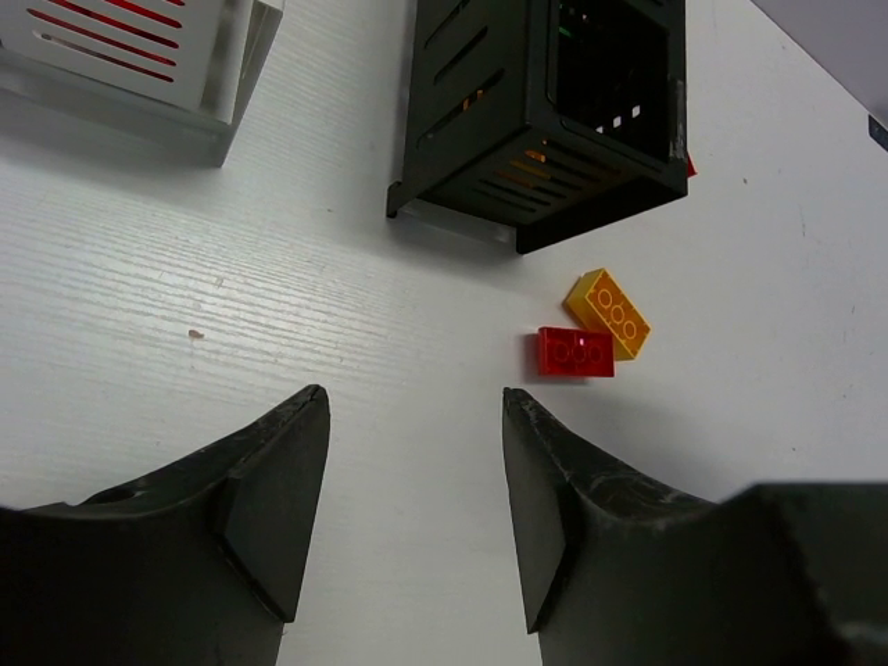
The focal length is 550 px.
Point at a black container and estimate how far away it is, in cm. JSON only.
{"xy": [547, 114], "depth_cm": 22.7}
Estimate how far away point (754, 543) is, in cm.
3.7
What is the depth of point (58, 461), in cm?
23.6
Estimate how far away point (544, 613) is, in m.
0.092
